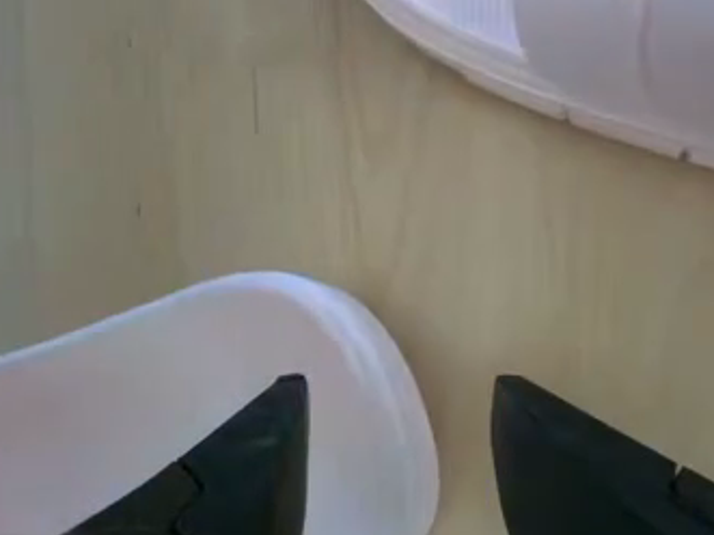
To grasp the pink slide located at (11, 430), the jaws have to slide left.
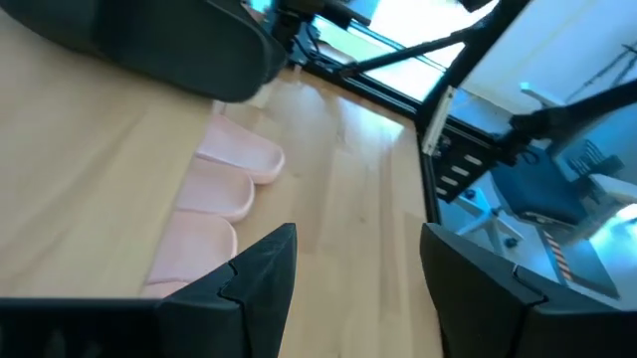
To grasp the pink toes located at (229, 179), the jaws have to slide left.
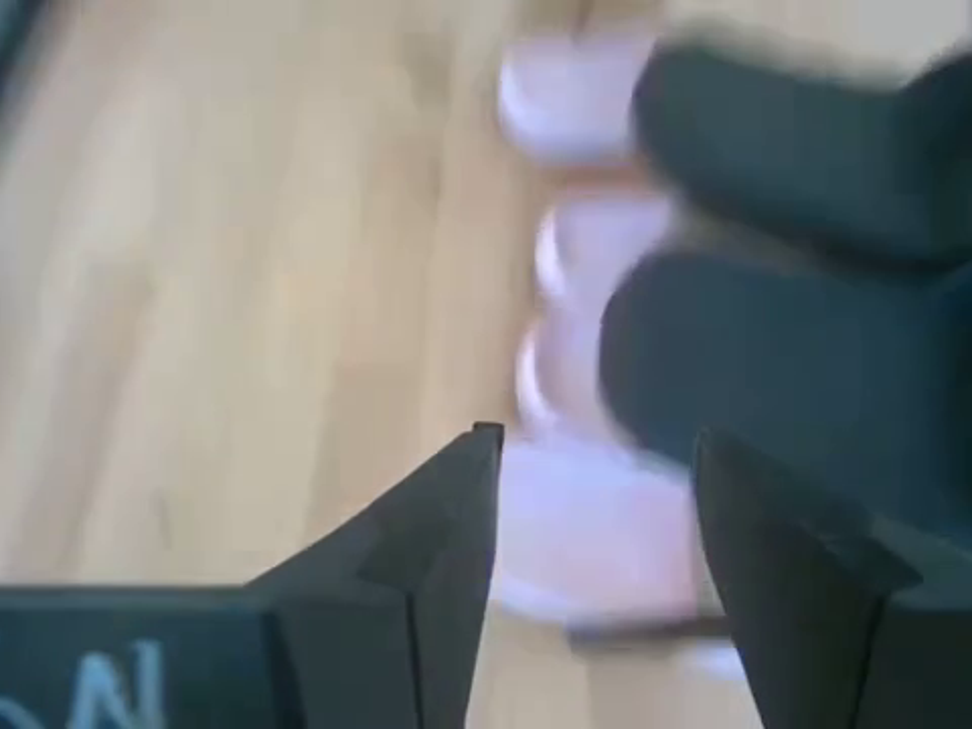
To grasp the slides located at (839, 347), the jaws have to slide right.
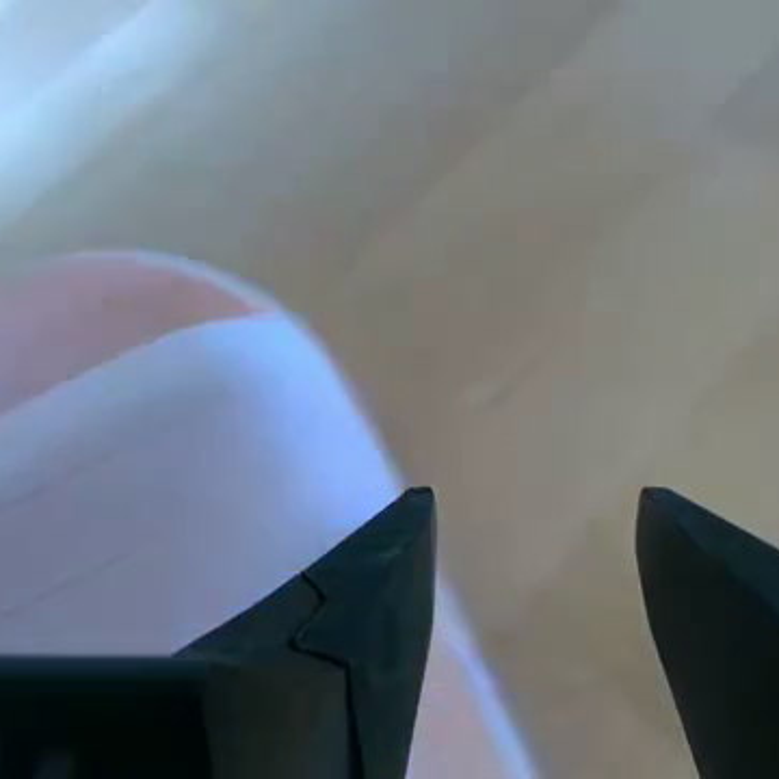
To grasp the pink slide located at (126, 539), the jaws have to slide left.
